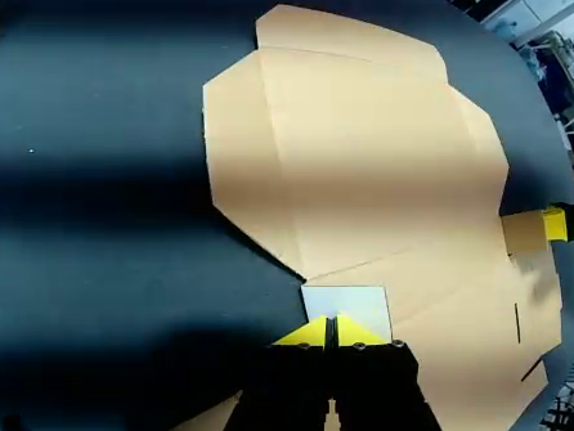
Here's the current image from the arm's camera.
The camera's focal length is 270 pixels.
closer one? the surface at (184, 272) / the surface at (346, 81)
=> the surface at (184, 272)
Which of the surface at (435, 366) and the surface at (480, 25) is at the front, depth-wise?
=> the surface at (435, 366)
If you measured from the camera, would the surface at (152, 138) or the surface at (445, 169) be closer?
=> the surface at (152, 138)
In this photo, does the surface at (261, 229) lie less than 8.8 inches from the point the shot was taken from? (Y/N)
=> Y
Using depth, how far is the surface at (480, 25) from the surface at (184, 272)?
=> 24.3 inches
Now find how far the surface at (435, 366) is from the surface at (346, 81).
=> 7.7 inches
